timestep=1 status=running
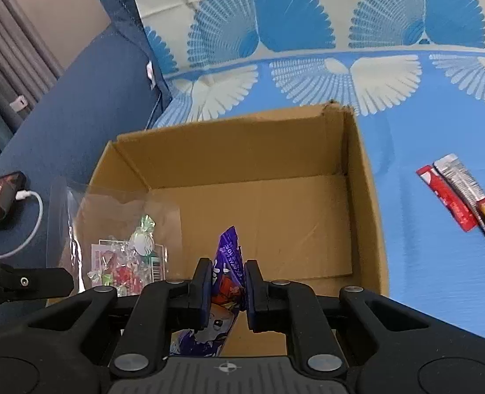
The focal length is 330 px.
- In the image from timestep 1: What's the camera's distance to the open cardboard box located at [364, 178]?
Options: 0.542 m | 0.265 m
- 0.265 m
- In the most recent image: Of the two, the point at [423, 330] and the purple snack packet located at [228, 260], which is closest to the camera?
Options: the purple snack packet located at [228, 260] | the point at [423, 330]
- the point at [423, 330]
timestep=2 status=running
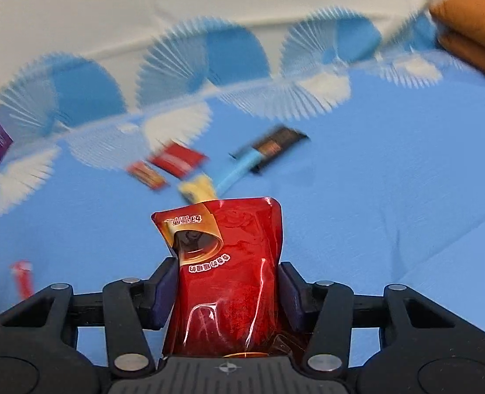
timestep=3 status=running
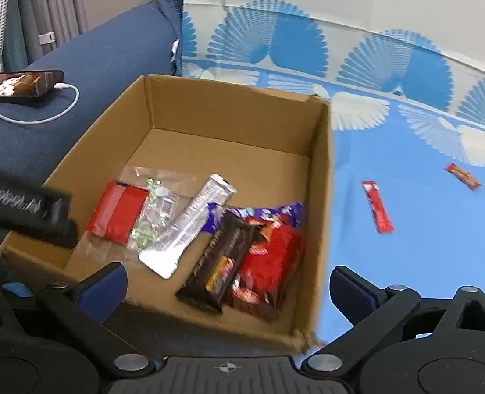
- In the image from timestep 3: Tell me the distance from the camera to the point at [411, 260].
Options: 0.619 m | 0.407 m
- 0.407 m
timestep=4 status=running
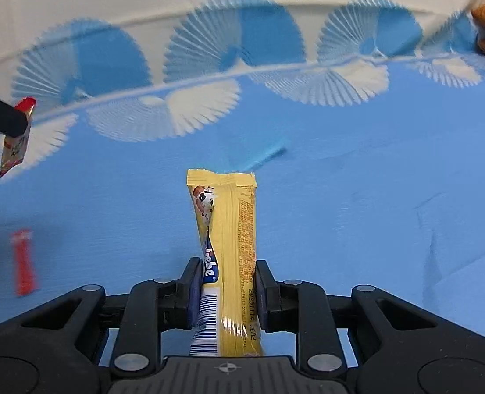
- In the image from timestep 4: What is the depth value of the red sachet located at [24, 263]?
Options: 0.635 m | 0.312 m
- 0.312 m
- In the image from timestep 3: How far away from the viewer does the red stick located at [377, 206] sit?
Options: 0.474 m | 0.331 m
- 0.474 m
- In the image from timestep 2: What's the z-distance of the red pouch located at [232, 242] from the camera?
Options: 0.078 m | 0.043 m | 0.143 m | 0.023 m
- 0.143 m
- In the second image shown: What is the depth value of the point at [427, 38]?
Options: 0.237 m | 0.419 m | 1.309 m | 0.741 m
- 0.741 m
